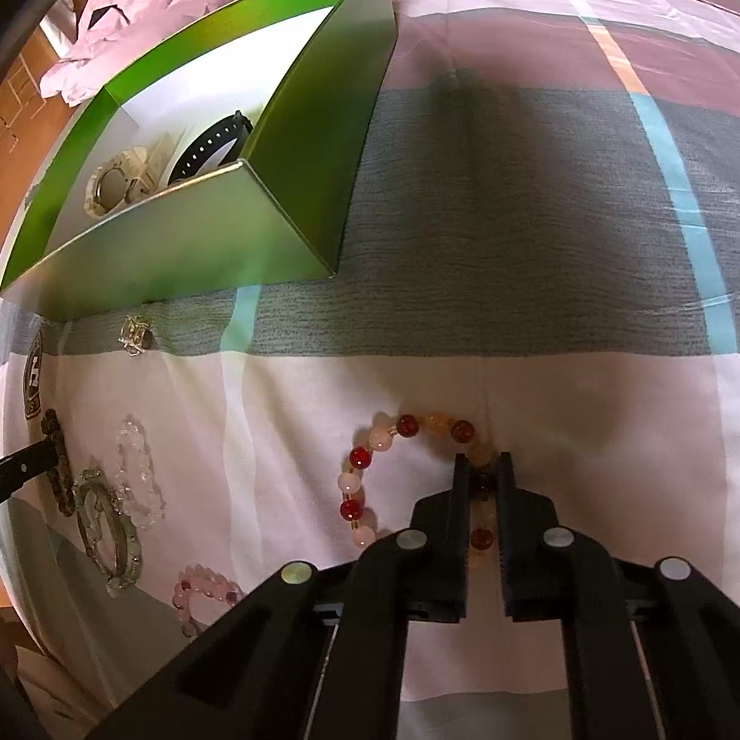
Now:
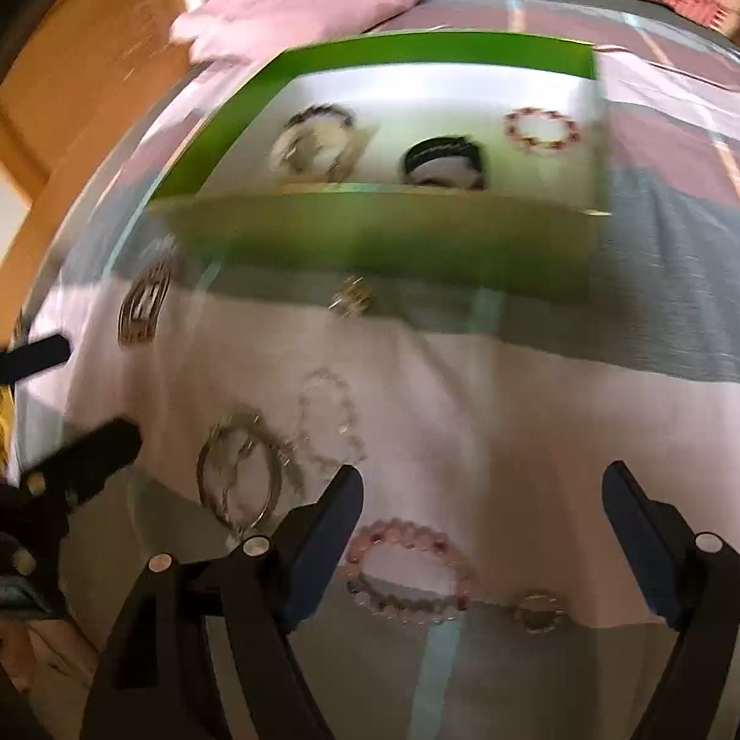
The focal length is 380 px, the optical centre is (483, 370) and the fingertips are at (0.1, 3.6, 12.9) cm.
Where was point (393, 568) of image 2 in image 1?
[211, 614]
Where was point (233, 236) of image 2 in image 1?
[56, 296]
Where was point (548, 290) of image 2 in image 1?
[296, 270]
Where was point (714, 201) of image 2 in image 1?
[578, 89]
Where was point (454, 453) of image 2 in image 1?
[224, 491]
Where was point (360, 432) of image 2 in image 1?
[158, 477]
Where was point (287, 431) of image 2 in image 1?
[116, 482]
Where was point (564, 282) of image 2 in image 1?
[300, 256]
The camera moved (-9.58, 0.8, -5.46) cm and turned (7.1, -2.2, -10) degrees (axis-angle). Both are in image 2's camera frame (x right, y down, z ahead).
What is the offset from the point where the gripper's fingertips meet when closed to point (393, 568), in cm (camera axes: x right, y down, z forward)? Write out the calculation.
Same point in image 1: (211, 614)
Lens distortion: too large to triangulate
Estimated depth ≈ 15.6 cm
Right of the camera ≈ -4.2 cm
Down from the camera ≈ 9.2 cm
From the fingertips = (right, down, depth) − fingertips = (-4.2, 9.2, 15.6) − (0.1, 3.6, 12.9) = (-4.3, 5.6, 2.7) cm
Between the fingers? no
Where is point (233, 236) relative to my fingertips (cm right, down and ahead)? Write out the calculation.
Same point in image 1: (56, 296)
Lens distortion: too large to triangulate
Estimated depth ≈ 18.0 cm
Right of the camera ≈ -15.0 cm
Down from the camera ≈ -8.0 cm
From the fingertips = (right, down, depth) − fingertips = (-15.0, -8.0, 18.0) − (0.1, 3.6, 12.9) = (-15.1, -11.6, 5.1) cm
Between the fingers? no
